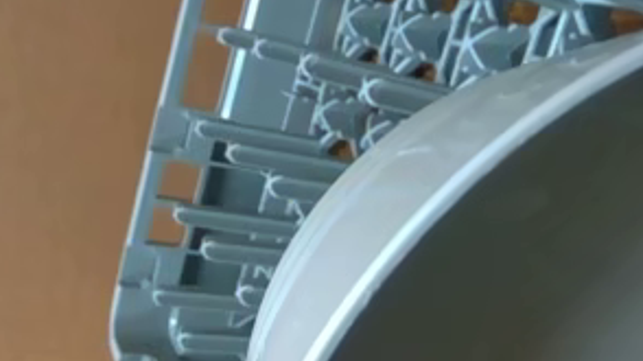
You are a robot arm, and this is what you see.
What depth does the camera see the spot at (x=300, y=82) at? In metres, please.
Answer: 0.422 metres
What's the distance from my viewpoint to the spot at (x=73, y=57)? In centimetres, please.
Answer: 47.9 centimetres
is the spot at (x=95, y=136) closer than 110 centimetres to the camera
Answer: yes
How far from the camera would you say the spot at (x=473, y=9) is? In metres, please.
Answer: 0.328 metres
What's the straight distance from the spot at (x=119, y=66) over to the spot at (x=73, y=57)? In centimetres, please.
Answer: 3.3 centimetres
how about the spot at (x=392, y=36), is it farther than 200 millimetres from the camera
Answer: yes
